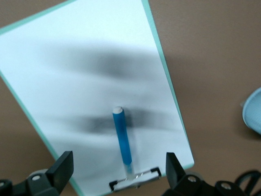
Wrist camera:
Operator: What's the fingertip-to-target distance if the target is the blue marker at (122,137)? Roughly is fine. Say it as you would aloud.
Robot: Eight centimetres
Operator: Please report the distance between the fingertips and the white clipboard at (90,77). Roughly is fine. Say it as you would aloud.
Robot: Twelve centimetres
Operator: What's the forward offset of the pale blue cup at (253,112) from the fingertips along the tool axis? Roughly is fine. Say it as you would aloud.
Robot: Seven centimetres
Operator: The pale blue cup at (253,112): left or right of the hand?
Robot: Right
